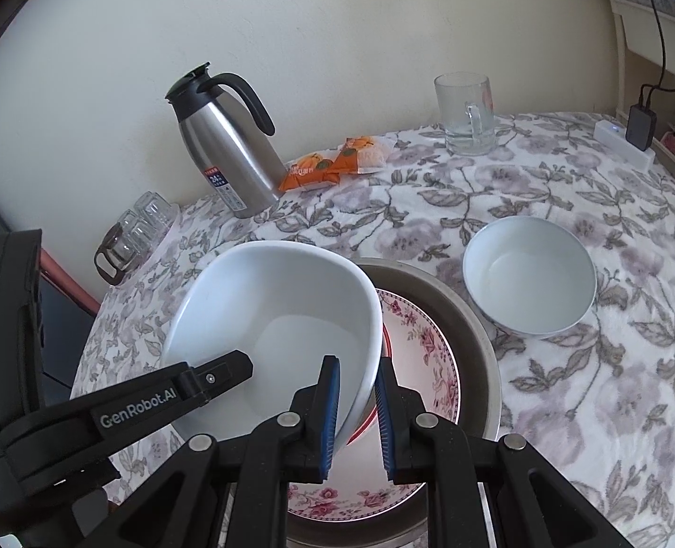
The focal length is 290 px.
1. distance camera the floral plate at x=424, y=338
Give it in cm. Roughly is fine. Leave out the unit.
20
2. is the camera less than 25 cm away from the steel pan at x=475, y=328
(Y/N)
Y
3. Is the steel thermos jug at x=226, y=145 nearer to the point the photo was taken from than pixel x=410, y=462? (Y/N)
N
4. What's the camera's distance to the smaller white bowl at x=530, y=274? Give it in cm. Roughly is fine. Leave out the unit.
21
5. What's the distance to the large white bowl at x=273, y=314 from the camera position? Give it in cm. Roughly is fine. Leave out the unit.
17
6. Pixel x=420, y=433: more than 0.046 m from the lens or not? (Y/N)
Y
